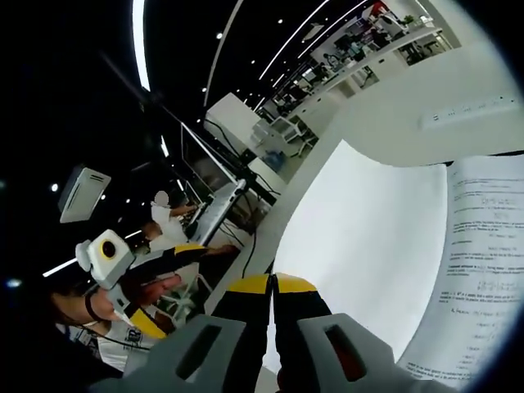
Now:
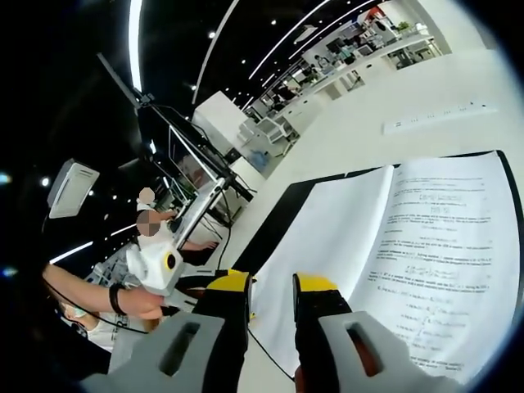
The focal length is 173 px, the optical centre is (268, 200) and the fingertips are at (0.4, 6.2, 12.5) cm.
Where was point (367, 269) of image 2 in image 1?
[438, 289]
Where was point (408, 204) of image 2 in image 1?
[473, 209]
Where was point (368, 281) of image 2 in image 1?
[440, 302]
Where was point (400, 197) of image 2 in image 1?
[463, 201]
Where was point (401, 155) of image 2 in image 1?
[445, 153]
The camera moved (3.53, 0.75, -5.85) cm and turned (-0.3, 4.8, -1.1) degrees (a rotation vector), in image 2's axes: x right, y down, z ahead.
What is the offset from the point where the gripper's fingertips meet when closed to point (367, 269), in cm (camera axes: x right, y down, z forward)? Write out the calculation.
Same point in image 1: (438, 289)
Lens distortion: too large to triangulate
Depth: about 14.7 cm
Right of the camera: about 10.1 cm
Down from the camera: about 7.2 cm
From the fingertips = (right, down, depth) - fingertips = (10.1, 7.2, 14.7) - (0.4, 6.2, 12.5) = (9.7, 1.0, 2.2) cm
Between the fingers? no
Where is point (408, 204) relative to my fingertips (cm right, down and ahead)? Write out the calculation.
Same point in image 1: (473, 209)
Lens distortion: too large to triangulate
Depth: about 14.9 cm
Right of the camera: about 15.9 cm
Down from the camera: about 0.5 cm
From the fingertips = (right, down, depth) - fingertips = (15.9, 0.5, 14.9) - (0.4, 6.2, 12.5) = (15.5, -5.7, 2.4) cm
Between the fingers? no
